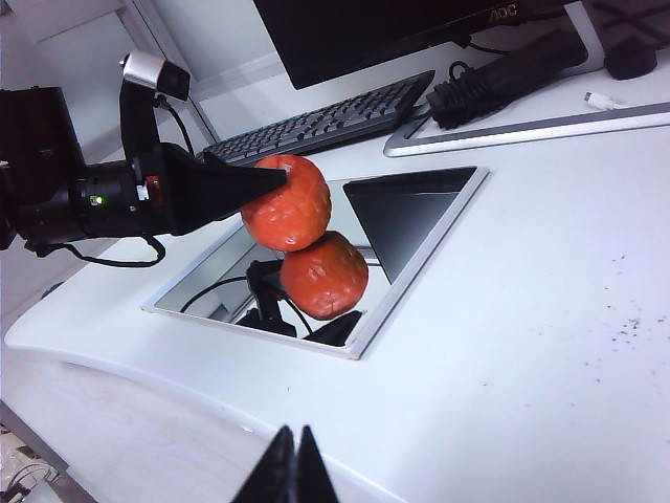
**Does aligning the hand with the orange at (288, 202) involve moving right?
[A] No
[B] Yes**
A

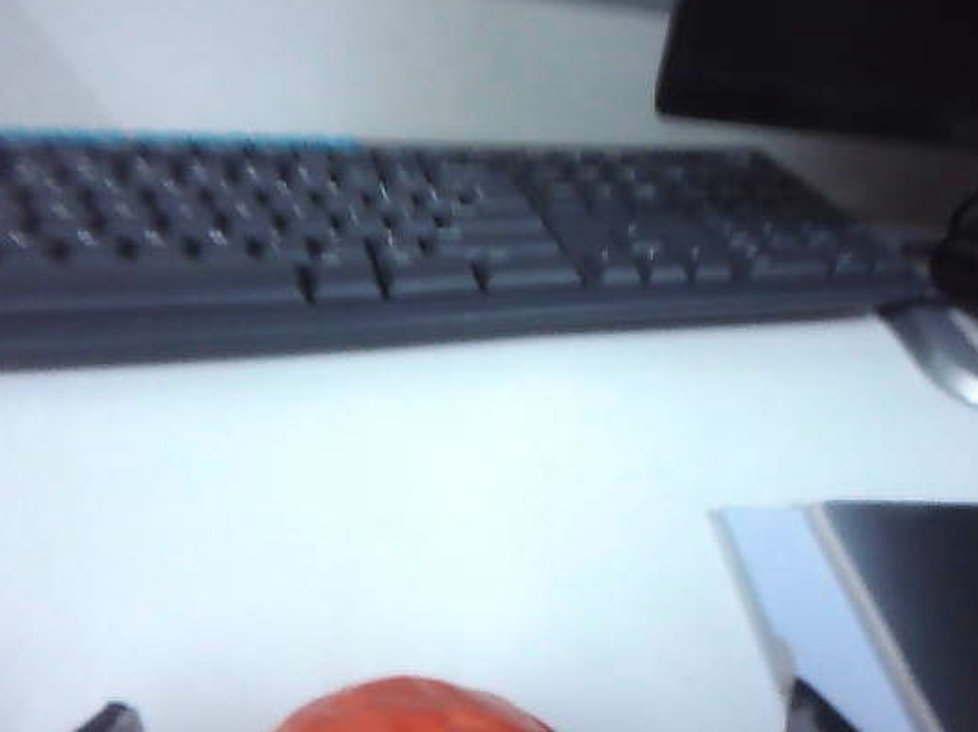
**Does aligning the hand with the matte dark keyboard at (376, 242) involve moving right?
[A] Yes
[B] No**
B

